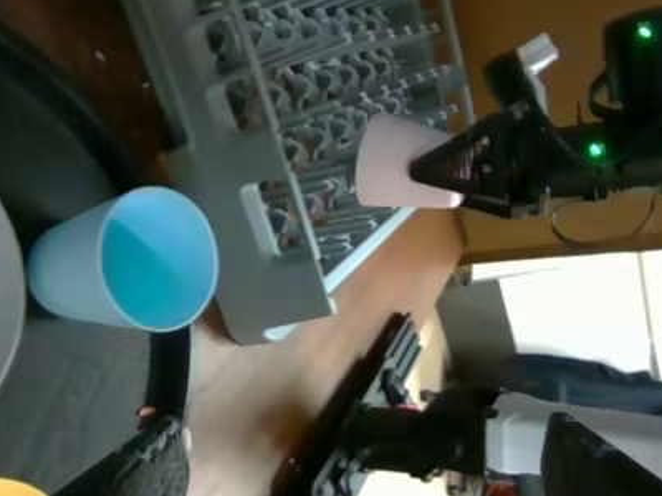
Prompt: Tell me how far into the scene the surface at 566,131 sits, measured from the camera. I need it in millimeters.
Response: 393mm

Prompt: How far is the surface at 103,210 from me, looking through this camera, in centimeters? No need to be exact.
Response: 27cm

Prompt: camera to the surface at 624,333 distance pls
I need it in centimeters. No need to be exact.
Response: 250cm

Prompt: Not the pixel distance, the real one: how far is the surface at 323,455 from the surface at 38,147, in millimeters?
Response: 361mm

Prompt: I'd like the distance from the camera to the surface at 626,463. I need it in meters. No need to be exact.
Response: 0.07m

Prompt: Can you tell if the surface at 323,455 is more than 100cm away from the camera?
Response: No

